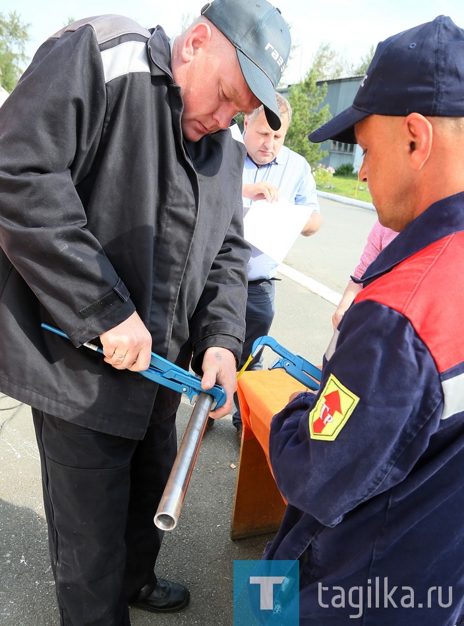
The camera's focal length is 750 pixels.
The depth of the black shoe at <165, 598> is 258 cm.
To grasp the black shoe at <165, 598>, the gripper must open about 12 cm.
The width of the metal pipe at <183, 464> is 5 cm.
The estimated depth of the metal pipe at <183, 464> from the camera is 177 cm.
Measured end to end, the man in white shirt at <271, 187> is approximately 163 cm.
